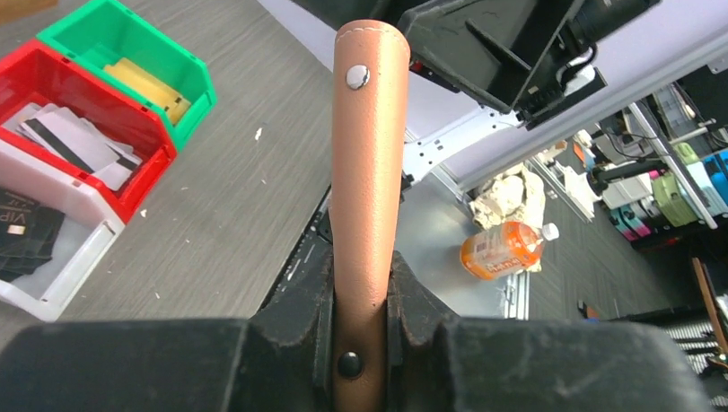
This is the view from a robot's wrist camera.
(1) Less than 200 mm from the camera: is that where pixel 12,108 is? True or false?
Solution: False
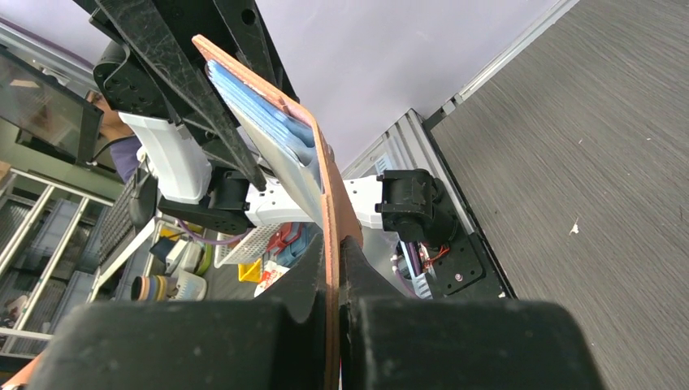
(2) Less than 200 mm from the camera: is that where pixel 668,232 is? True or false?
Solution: False
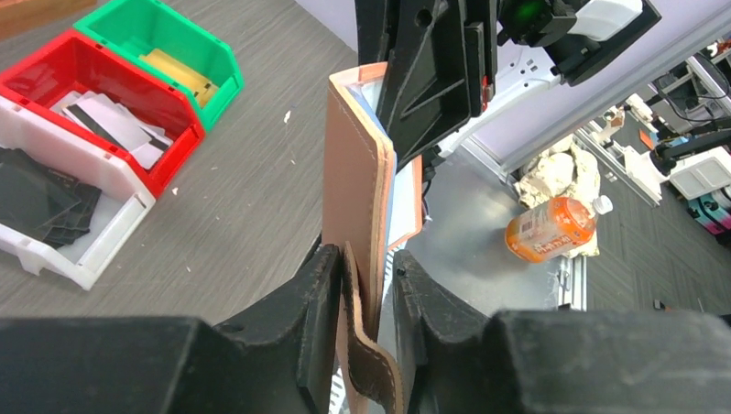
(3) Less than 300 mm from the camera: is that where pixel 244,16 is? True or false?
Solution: False
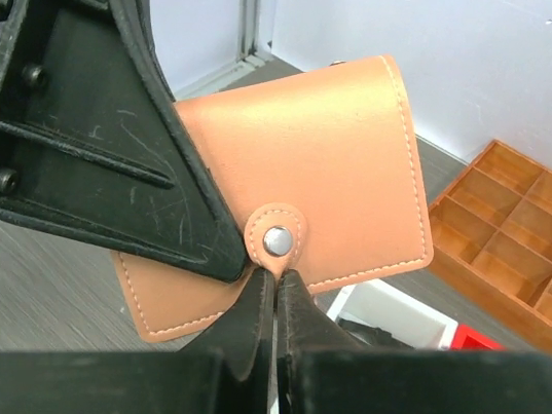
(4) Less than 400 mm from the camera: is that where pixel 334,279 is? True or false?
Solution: True
